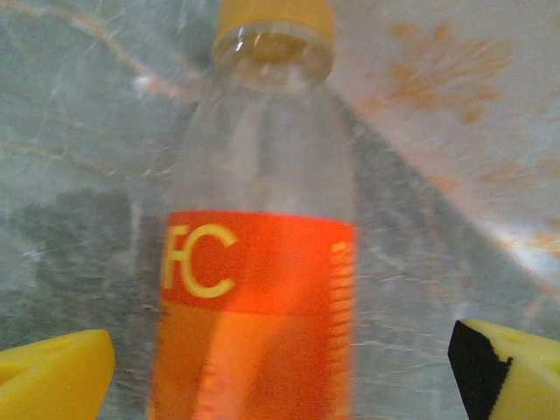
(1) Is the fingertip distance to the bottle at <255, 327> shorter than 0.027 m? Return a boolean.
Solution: True
